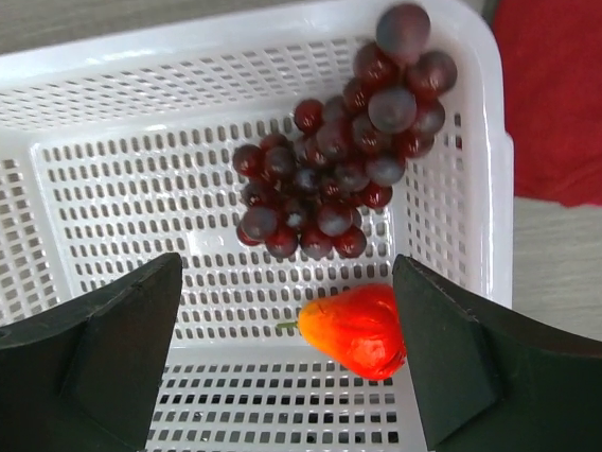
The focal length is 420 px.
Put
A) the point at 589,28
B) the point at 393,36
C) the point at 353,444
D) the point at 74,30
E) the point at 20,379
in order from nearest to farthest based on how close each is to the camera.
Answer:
the point at 20,379
the point at 393,36
the point at 589,28
the point at 353,444
the point at 74,30

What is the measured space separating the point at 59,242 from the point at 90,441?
0.952ft

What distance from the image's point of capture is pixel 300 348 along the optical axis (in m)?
0.333

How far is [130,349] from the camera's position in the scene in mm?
105

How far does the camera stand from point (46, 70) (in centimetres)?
19.0

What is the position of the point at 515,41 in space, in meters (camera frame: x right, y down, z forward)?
(0.124, -0.106, 0.237)

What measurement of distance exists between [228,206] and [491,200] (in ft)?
0.603

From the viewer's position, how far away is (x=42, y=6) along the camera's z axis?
11.14 inches

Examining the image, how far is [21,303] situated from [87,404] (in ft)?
0.914

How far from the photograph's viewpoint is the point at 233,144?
0.957ft

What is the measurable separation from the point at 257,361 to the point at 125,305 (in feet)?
0.808

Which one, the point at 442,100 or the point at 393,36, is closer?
the point at 393,36

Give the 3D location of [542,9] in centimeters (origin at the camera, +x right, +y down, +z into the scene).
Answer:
(13.3, -12.0, 22.6)

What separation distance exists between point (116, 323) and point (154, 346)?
0.095 ft

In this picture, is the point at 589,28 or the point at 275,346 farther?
the point at 275,346

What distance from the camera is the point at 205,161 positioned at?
0.297m

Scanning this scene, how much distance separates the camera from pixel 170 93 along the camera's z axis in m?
0.241

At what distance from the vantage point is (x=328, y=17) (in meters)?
0.169

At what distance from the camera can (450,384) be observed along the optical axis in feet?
0.320

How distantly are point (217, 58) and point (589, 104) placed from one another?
20.7 cm

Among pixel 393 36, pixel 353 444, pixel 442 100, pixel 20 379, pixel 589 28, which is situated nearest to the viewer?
pixel 20 379

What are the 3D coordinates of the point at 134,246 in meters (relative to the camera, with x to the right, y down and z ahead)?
(-0.132, 0.016, 0.326)

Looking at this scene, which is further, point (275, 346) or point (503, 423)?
point (275, 346)
